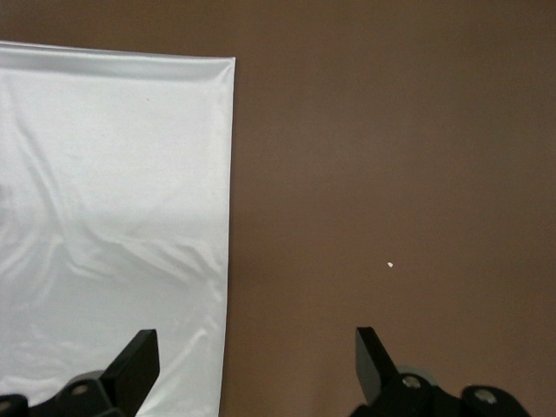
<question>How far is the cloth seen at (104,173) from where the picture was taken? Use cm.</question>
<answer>Roughly 58.8 centimeters.</answer>
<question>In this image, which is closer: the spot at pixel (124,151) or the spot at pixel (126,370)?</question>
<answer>The spot at pixel (126,370).</answer>
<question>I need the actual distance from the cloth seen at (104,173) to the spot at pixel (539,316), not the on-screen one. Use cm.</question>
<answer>Roughly 85.6 centimeters.</answer>
